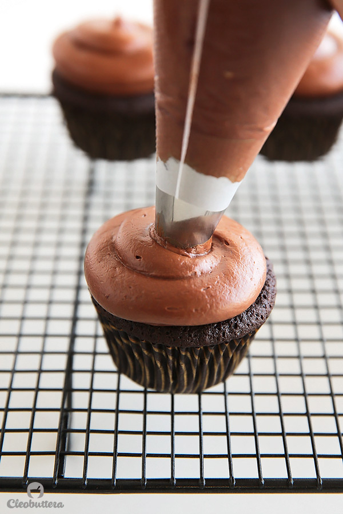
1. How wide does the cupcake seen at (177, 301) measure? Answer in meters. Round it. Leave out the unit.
0.07
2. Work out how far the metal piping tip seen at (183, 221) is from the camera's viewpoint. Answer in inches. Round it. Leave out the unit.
10
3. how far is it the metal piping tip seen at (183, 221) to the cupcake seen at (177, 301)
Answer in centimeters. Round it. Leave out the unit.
3
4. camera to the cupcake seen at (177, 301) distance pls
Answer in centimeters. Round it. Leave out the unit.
27
